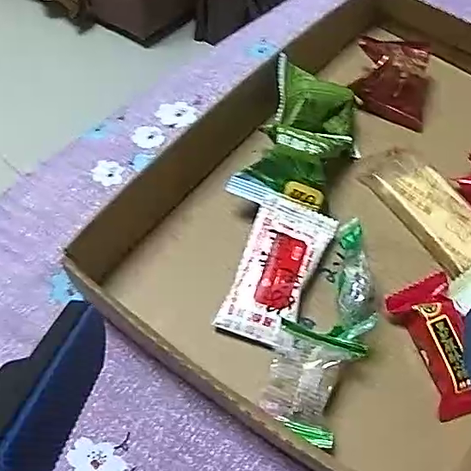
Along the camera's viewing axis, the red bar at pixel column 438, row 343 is 22.3 centimetres out.
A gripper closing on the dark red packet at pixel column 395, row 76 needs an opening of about 4.5 centimetres.
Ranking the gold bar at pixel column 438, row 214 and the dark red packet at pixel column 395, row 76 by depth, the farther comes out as the dark red packet.
